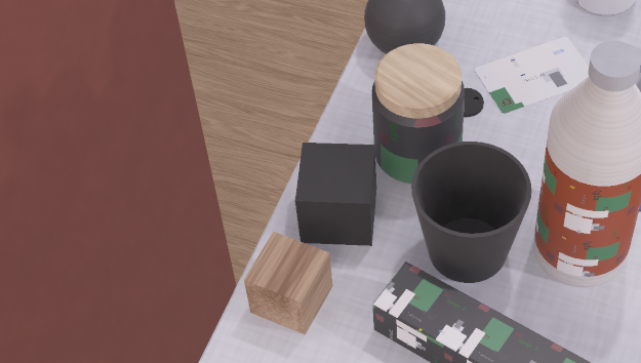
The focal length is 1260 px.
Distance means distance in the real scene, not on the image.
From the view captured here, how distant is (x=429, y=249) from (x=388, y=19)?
0.670 feet

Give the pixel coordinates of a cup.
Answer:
(470, 205)

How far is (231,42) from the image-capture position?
234.5 cm

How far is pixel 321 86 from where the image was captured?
7.434 feet

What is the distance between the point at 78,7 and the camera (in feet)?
4.016

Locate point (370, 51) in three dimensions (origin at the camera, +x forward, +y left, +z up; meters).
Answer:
(1.057, -0.042, 0.109)

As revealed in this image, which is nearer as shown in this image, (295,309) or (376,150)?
(295,309)

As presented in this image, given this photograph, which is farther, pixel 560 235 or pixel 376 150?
pixel 376 150

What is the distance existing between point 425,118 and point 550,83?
0.163 metres

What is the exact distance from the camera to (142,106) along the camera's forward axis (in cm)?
142.4

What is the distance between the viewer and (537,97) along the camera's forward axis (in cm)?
101.5

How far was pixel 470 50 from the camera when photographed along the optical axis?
105.1 centimetres

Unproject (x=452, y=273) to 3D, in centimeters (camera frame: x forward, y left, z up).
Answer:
(90.6, -9.5, -6.6)

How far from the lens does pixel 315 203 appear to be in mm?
902

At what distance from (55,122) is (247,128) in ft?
3.236

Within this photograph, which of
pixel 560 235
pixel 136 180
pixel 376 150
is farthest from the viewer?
pixel 136 180

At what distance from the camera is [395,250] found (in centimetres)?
93.6

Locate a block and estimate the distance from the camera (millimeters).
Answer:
(336,194), 904 millimeters

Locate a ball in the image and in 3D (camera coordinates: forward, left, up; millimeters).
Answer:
(404,14), at (999, -67, 132)

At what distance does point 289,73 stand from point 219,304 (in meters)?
0.574
